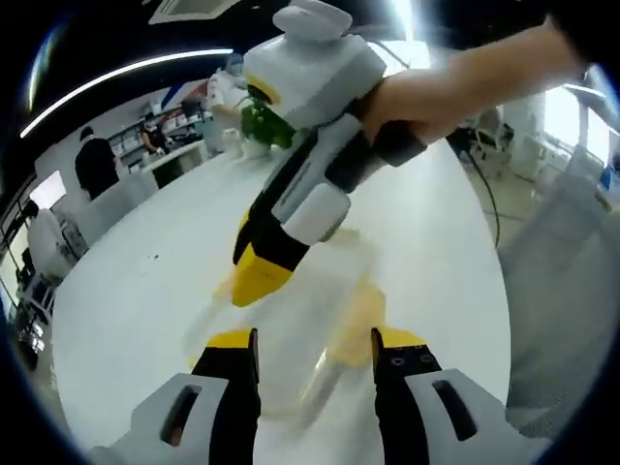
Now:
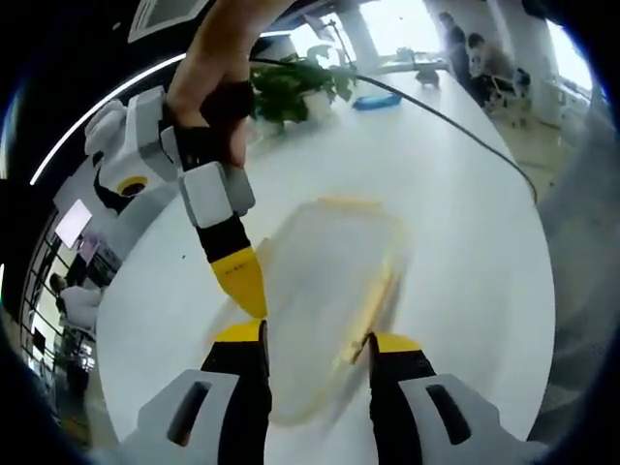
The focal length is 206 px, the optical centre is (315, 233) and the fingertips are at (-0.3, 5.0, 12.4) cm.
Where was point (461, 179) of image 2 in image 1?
[433, 222]
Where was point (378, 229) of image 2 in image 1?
[355, 254]
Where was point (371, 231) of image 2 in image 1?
[349, 256]
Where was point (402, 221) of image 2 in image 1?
[378, 250]
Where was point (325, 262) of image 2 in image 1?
[305, 279]
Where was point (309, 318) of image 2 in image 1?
[287, 329]
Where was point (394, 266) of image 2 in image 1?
[371, 288]
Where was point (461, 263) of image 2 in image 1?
[428, 292]
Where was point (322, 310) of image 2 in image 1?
[299, 323]
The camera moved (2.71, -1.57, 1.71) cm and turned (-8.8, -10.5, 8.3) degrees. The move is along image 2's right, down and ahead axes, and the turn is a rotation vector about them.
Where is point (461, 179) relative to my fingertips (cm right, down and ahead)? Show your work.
In image 1: (433, 222)
Lens distortion: too large to triangulate
Estimated depth ≈ 23.0 cm
Right of the camera ≈ 20.6 cm
Down from the camera ≈ -7.6 cm
Offset = (right, down, depth) − fingertips = (20.6, -7.6, 23.0) − (-0.3, 5.0, 12.4) = (20.9, -12.6, 10.6) cm
Is that point where the fingertips would close? no
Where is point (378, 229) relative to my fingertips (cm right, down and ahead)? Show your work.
In image 1: (355, 254)
Lens distortion: small
With the camera's turn undone = (355, 254) rotated by (8.8, 10.5, -8.3) degrees = (396, 213)
Shift in x = 396 − 378 = 18 px
Pixels from centre = 396 − 315 = 81 px
Depth = (focal length × move right − pixels from centre × move ahead) / shift = (206 × 2.71 − 81 × 1.71) / 18 = (558.26 − 138.51) / 18 = 419.75 / 18 = 23.3 cm
Right of the camera ≈ 7.3 cm
Down from the camera ≈ -0.5 cm
Offset = (right, down, depth) − fingertips = (7.3, -0.5, 23.3) − (-0.3, 5.0, 12.4) = (7.6, -5.5, 10.9) cm
Is that point where the fingertips would close? no
